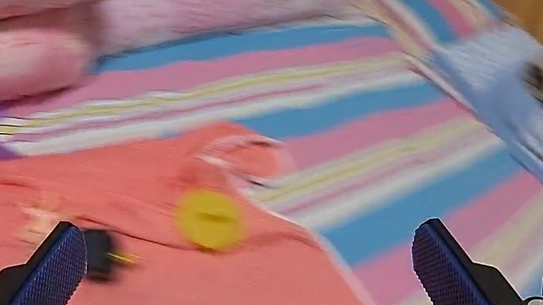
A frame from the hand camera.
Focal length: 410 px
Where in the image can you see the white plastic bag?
no white plastic bag in this image
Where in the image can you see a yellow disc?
(210,220)
